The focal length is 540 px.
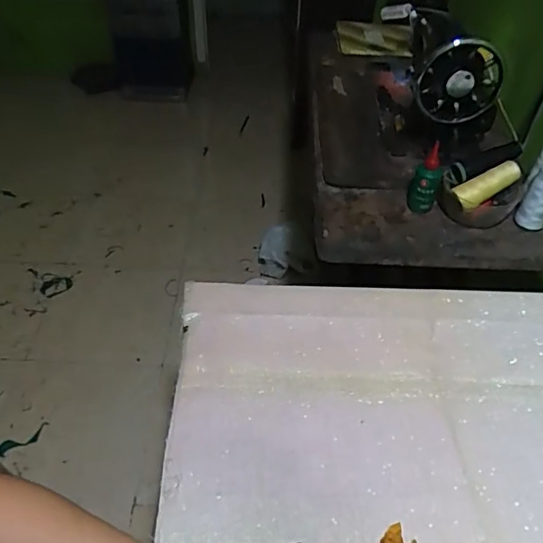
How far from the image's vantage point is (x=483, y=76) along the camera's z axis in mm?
819

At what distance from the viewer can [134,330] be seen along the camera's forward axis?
1.604 m

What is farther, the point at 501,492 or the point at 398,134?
the point at 398,134

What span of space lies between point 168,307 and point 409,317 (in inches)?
42.35

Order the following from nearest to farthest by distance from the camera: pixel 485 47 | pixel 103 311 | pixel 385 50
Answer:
1. pixel 485 47
2. pixel 385 50
3. pixel 103 311

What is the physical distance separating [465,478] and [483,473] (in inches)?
0.83

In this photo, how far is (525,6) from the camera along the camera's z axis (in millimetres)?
1288

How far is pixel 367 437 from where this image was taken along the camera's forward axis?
23.66 inches

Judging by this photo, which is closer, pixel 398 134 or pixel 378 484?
pixel 378 484

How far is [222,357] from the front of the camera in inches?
26.67

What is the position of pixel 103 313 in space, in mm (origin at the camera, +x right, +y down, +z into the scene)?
(-519, 132, 1649)

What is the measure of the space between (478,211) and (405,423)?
0.381m

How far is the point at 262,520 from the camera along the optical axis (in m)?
0.533

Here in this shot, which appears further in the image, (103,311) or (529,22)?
(103,311)

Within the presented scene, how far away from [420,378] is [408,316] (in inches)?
3.56

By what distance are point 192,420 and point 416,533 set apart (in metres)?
0.264

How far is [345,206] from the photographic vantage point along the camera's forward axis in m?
0.886

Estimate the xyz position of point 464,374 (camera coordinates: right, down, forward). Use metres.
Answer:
(0.236, 0.127, 0.657)

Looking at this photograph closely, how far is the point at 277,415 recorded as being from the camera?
0.621 meters

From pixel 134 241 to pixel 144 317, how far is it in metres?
0.350

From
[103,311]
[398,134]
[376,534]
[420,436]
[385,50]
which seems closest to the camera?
[376,534]

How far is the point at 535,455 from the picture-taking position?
58.3 centimetres

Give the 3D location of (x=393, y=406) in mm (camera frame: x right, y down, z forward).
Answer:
(145, 159, 633)
